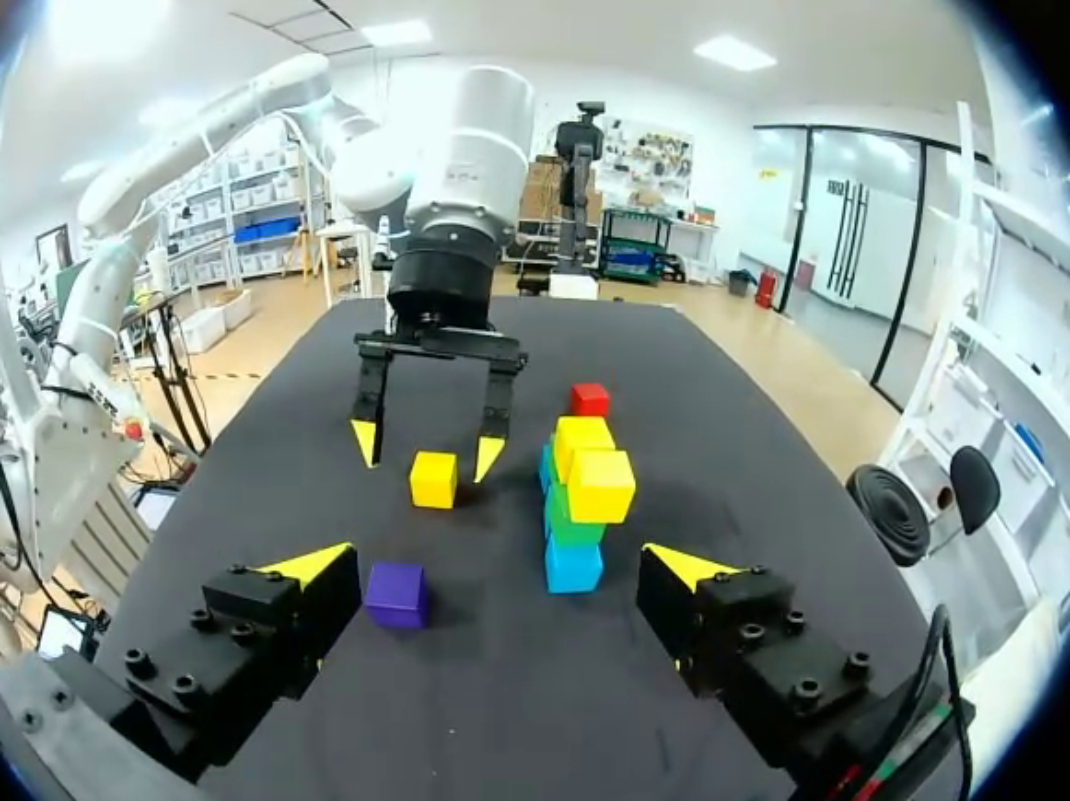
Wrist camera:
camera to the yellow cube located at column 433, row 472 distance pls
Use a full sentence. The distance between the lens and the yellow cube located at column 433, row 472 is 27.7 centimetres.
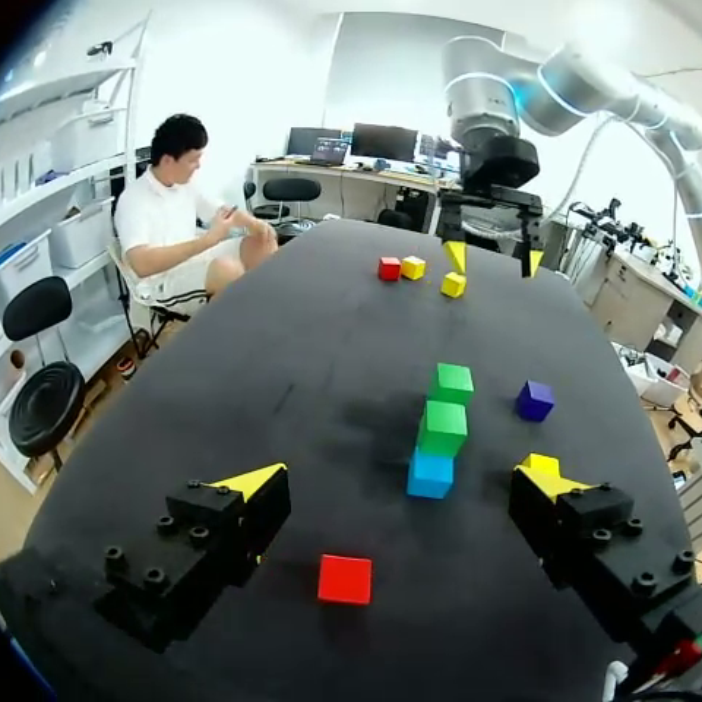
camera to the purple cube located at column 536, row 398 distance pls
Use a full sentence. The distance between the lens and the purple cube located at column 536, row 398 is 30.5 centimetres.
